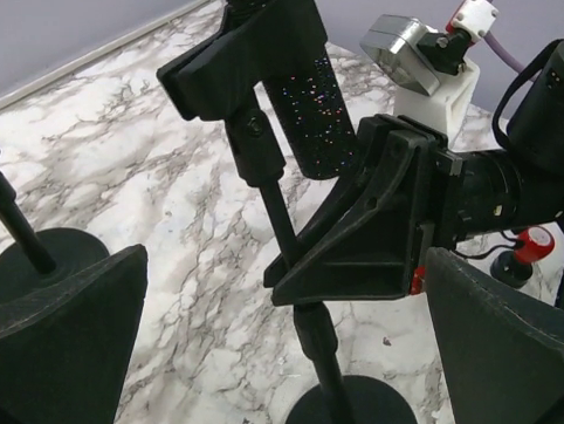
**Side offset from my fingertips to the small black tripod at (43, 258)? Round it. Tell me briefly.**
Roughly 23 cm left for the small black tripod at (43, 258).

**the depth at the small black tripod at (43, 258)? Round it. Tell me briefly.**
Estimated at 42 cm.

